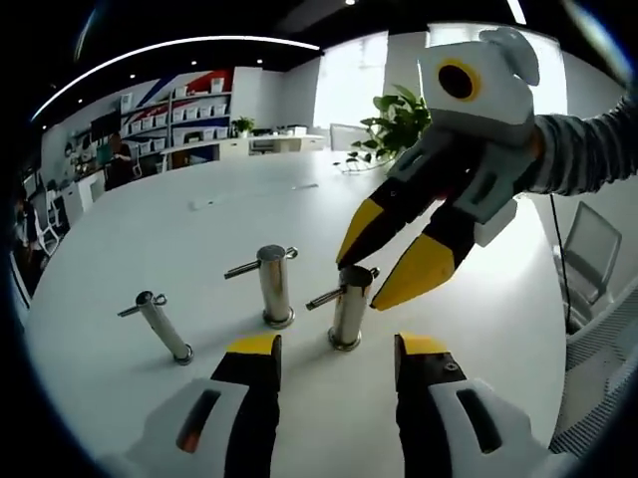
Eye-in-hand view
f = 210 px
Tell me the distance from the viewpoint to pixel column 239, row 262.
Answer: 22.2cm
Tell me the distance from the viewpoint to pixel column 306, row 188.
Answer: 47.1cm
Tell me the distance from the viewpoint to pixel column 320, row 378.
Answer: 12.2cm
